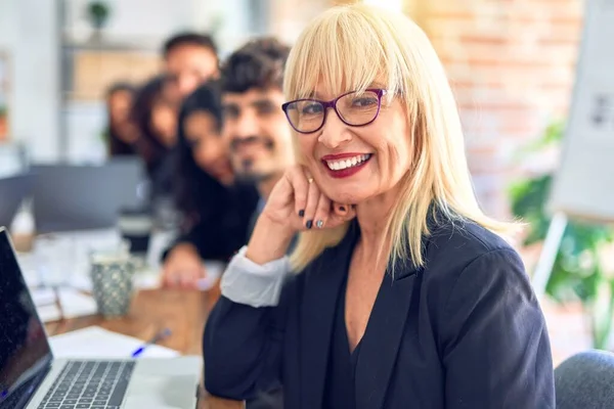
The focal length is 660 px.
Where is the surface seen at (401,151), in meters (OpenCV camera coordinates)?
(0.15, -0.08, 1.07)

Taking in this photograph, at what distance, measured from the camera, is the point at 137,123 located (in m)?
3.26

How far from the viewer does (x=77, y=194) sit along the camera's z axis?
2.51 m

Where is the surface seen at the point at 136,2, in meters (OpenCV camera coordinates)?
(-1.36, -1.61, 5.28)

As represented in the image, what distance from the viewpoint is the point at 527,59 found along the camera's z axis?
2.85m

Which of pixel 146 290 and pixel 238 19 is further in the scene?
pixel 238 19

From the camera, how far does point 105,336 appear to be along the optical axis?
1.38 m

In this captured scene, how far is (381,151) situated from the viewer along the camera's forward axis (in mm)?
1072

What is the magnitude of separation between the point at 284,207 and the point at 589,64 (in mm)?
1266

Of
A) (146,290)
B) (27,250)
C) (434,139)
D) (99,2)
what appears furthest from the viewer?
(99,2)

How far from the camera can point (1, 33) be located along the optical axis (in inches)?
210

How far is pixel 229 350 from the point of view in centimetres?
122

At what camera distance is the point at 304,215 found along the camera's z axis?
48.4 inches

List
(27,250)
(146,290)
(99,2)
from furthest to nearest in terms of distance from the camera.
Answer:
(99,2)
(27,250)
(146,290)

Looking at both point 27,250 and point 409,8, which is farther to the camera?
point 409,8

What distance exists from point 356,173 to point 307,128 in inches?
4.7

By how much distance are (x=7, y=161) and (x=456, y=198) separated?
4.92 m

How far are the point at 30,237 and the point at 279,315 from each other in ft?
4.63

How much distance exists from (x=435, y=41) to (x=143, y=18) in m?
3.29

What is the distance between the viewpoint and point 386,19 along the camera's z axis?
3.47 feet

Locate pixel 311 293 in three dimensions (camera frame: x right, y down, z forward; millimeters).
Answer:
(9, 166, 1228)

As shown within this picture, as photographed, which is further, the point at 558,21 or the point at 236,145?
the point at 558,21

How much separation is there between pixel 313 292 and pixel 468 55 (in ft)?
6.04
